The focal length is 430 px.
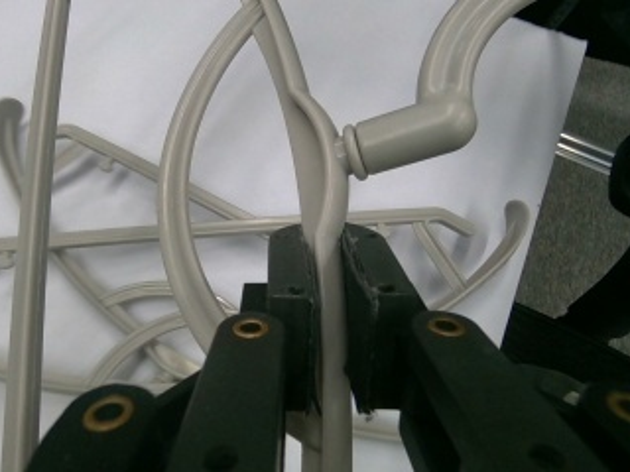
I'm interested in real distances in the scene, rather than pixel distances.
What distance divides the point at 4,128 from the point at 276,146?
7.49 inches

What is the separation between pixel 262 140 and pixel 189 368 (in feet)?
0.562

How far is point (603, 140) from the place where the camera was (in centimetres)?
103.5

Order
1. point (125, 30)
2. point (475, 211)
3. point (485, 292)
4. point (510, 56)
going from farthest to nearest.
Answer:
point (510, 56)
point (125, 30)
point (475, 211)
point (485, 292)

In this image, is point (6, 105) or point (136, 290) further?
point (6, 105)

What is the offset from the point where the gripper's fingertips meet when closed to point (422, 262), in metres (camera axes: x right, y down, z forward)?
(0.070, 0.010, 0.172)

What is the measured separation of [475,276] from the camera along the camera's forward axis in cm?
28.0

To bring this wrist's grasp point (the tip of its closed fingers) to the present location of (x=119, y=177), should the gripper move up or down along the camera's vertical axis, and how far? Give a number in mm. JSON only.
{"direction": "up", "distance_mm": 48}

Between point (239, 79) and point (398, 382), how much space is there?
12.46 inches

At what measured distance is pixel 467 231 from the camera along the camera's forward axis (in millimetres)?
282

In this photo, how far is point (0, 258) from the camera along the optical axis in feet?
0.834

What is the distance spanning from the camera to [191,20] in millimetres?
367

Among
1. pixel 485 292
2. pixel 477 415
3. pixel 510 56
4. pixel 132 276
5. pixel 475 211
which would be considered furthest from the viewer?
pixel 510 56

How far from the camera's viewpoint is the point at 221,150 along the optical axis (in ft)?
1.017

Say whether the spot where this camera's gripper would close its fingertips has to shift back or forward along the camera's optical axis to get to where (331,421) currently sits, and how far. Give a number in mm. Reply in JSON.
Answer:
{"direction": "back", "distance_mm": 32}

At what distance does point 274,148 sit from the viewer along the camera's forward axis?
0.316 meters

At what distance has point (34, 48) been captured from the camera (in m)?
0.335

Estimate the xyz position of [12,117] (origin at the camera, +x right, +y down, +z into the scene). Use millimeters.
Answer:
(-216, -85, 285)

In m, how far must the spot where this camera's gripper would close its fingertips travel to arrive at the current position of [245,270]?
0.164

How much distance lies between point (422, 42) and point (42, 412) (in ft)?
1.291

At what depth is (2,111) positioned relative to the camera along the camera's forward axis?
0.277m

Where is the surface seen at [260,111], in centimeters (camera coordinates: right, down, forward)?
(-4.3, -9.7, 33.0)

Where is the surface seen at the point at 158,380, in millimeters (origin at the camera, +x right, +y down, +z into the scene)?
(-87, 80, 230)

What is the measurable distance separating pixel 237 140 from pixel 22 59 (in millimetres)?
195

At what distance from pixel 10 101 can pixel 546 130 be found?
1.307 feet

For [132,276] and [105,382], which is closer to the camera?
[105,382]

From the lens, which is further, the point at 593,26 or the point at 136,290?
the point at 593,26
